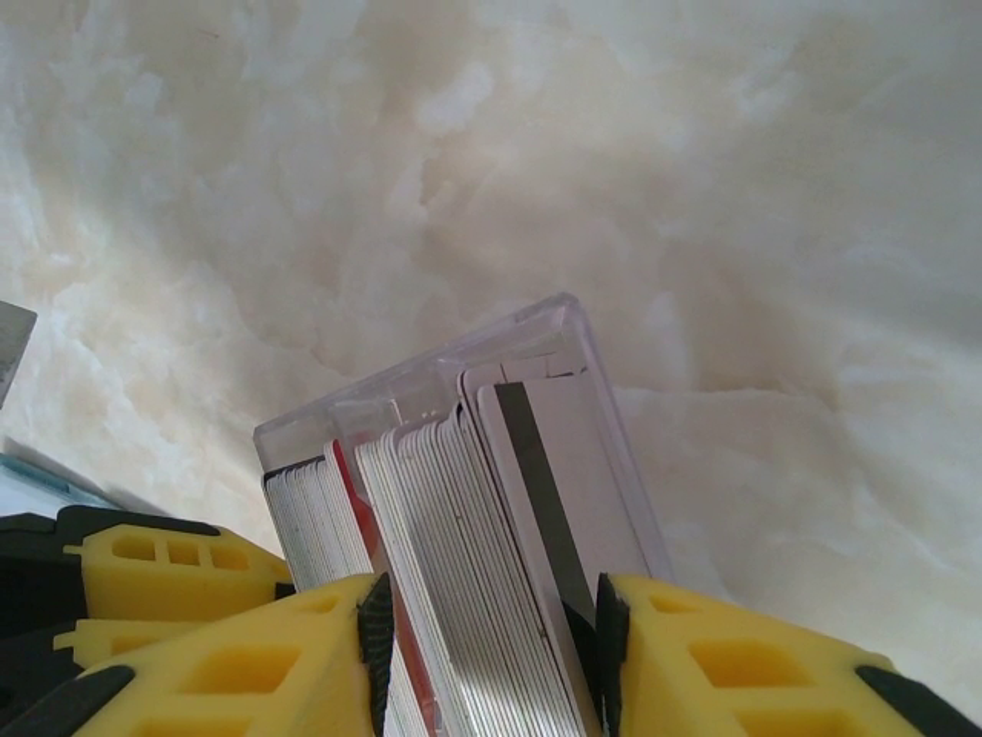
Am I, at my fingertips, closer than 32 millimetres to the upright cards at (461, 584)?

yes

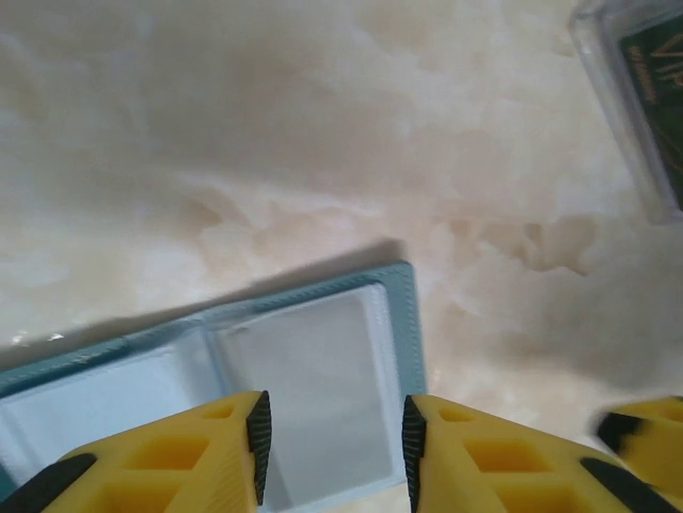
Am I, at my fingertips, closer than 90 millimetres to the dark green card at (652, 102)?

no

